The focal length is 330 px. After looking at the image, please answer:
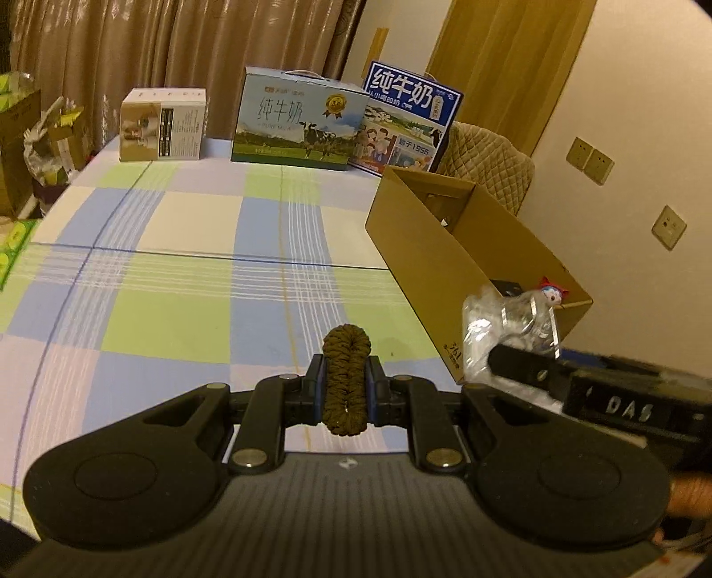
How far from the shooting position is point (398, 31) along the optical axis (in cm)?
82.9

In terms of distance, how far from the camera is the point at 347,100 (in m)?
0.636

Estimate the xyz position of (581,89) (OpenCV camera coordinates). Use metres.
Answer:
(0.744, -0.624, 0.734)

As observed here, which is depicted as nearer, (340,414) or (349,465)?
(349,465)

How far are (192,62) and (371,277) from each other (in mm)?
1404

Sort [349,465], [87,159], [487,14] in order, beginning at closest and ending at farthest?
[349,465] → [487,14] → [87,159]

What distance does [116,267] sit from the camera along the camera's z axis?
35.9cm

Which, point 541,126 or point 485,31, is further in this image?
point 541,126

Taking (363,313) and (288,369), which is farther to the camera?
(363,313)

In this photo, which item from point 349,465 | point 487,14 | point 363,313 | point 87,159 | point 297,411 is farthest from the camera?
point 87,159

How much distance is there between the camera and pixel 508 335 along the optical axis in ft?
0.619

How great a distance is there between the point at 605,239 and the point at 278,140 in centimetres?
90.1

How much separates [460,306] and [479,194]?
0.322 m

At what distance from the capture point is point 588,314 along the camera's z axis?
78.4 cm

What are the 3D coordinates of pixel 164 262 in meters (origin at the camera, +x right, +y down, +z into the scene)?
(-0.245, -0.028, 0.395)

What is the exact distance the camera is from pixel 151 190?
0.500 metres

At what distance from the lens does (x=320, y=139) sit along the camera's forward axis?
685 mm

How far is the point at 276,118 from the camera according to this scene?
0.619 m

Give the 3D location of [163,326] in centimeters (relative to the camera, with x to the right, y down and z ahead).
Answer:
(-20.5, 4.7, 32.7)

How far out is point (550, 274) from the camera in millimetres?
457

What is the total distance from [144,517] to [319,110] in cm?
72.4

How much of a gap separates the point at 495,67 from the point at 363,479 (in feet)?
3.354
